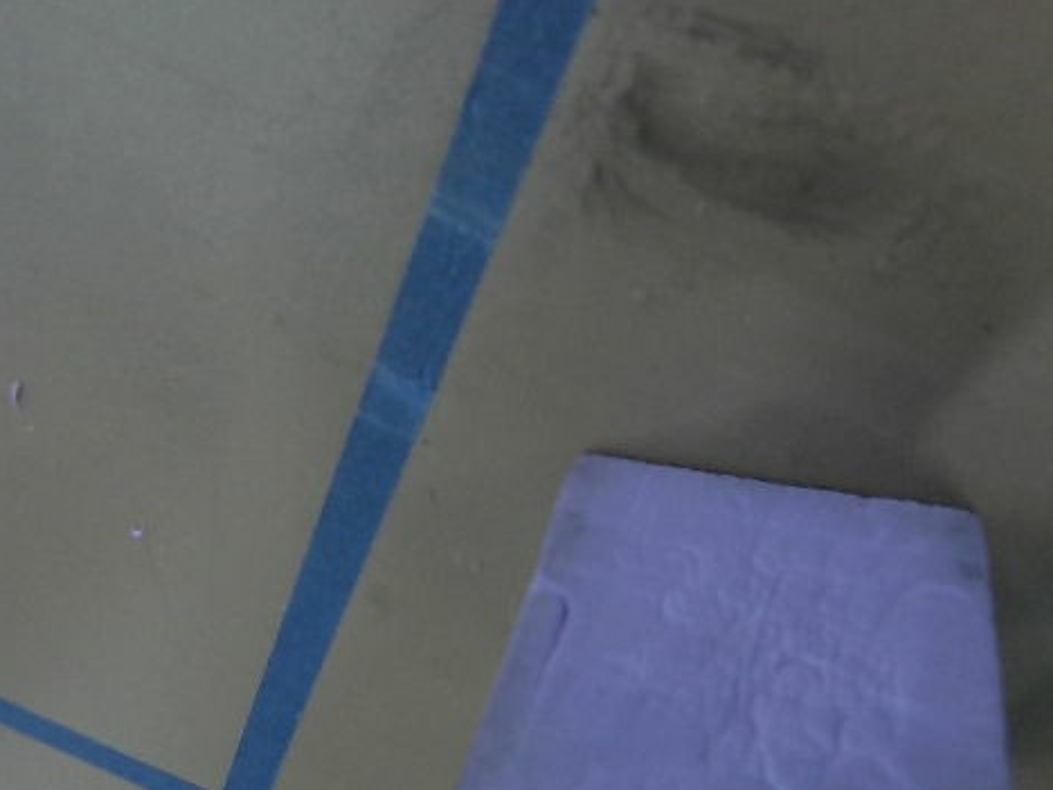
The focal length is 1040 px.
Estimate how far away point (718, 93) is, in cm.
12.2
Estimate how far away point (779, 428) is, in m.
0.147
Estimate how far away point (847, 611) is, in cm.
13.0
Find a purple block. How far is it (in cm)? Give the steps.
Pixel: (752, 710)
Opposite edges: (480, 728), (1004, 728)
Size in the image = 1004 - 480 = 524 px
Physical size ≈ 5.8 cm
Distance = focal length · physical size / size in the image = 1040 · 5.8 / 524 = 11.5 cm
